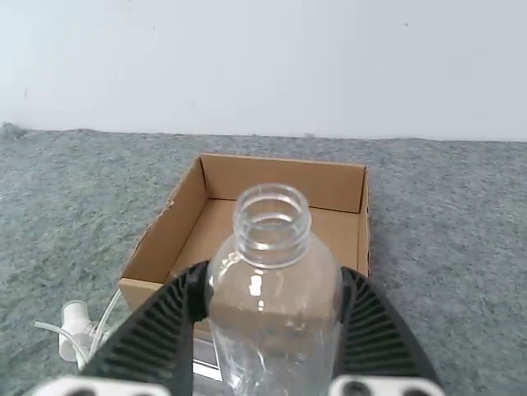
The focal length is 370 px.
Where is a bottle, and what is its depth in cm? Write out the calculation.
Pixel: (275, 278)
Opposite edges: (207, 289), (341, 289)
Apparent size = 341 - 207 = 134 px
Actual size ≈ 4.1 cm
Distance from the camera = focal length × actual size / apparent size = 370 × 4.1 / 134 = 11.3 cm
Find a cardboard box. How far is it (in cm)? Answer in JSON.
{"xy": [185, 235], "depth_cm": 33.2}
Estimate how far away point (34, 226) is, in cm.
36.4
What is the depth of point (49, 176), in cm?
43.0
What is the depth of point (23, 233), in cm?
35.6
